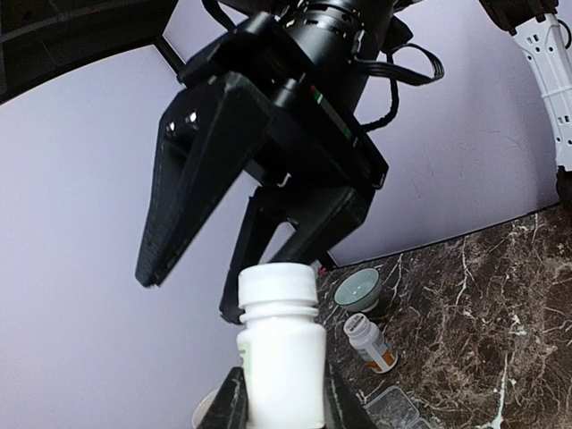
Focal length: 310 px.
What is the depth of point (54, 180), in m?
0.59
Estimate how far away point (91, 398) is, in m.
0.50
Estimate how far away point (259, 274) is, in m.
0.09
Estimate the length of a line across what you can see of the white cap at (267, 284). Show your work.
Actual size ≈ 2.4 cm
Endpoints: (238, 286), (314, 282)
Size in the image = √((314 - 238)² + (286 - 282)²) = 76 px
